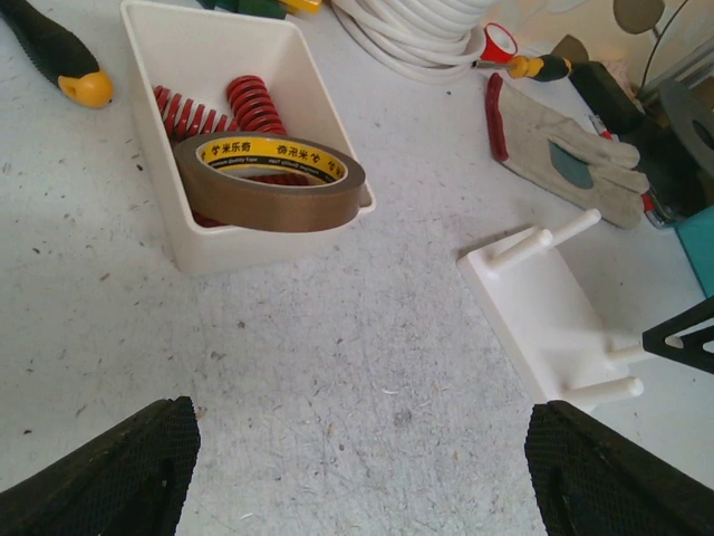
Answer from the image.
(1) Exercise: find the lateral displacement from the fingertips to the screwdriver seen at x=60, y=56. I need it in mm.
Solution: left: 178 mm
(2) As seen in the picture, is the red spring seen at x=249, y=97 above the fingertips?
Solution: yes
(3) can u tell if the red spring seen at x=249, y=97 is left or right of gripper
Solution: left
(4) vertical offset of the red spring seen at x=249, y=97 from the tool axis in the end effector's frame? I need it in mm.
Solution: up: 52 mm
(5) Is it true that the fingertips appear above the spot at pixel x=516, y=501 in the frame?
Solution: yes
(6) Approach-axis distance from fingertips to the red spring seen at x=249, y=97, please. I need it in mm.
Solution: 248 mm
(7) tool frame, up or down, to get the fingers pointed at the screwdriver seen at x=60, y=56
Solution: up
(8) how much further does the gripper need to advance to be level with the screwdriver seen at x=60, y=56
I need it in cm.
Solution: 20.4 cm
